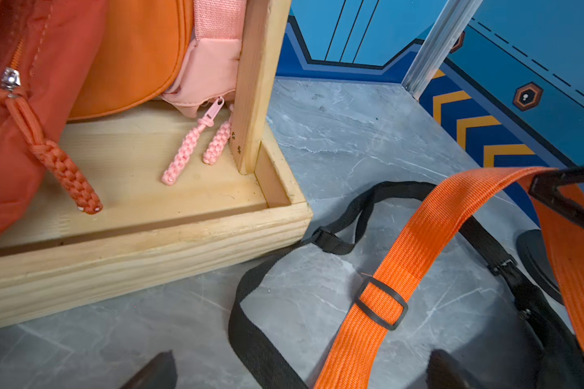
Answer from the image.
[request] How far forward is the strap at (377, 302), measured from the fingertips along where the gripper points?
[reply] 12.7 cm
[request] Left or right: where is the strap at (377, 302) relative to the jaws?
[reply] Right
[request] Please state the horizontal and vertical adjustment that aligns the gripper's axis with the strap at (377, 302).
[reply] Right: 6.8 cm, down: 9.6 cm
